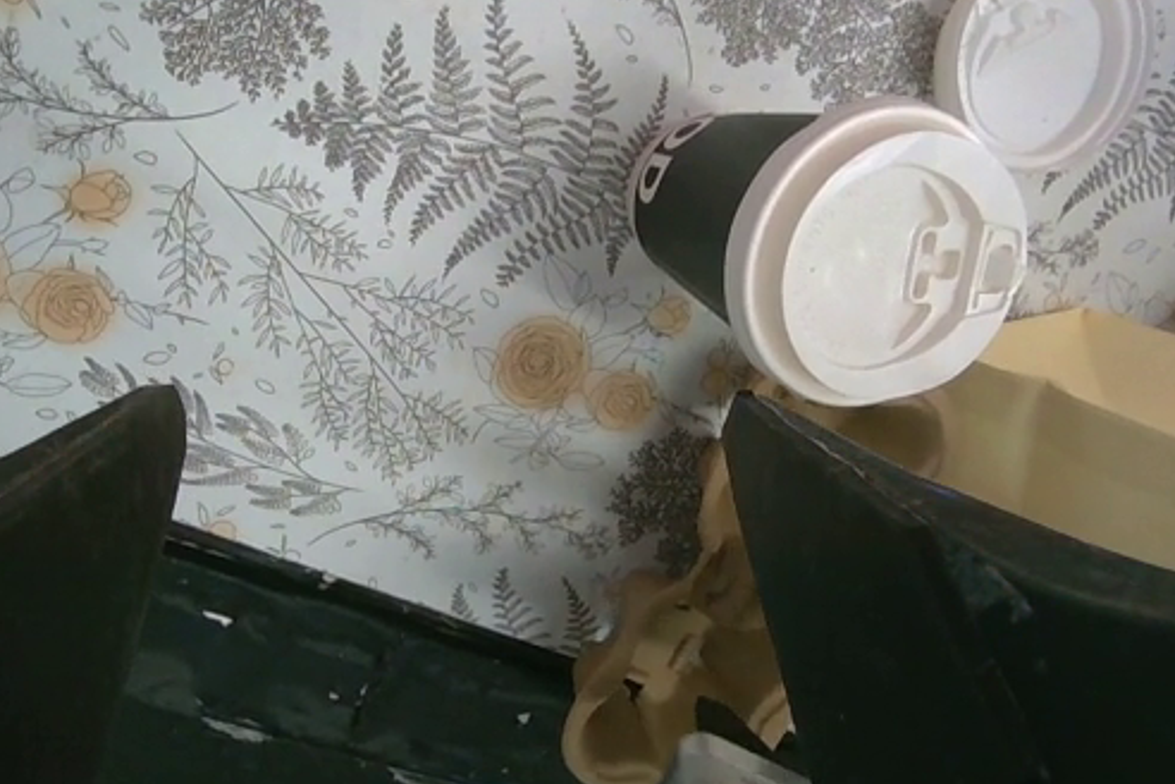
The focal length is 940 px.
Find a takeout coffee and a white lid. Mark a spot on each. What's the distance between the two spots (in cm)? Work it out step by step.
Takeout coffee: pixel (856, 235), depth ≈ 25.5 cm
White lid: pixel (1042, 65), depth ≈ 37.9 cm
Offset across the image ≈ 15.1 cm
Depth offset = 37.9 − 25.5 = 12.4 cm
Total distance = √(offset across the image² + depth offset²) = √(15.1² + 12.4²) = 19.5 cm
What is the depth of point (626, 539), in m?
0.407
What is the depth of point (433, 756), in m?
0.417
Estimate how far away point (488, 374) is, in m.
0.367
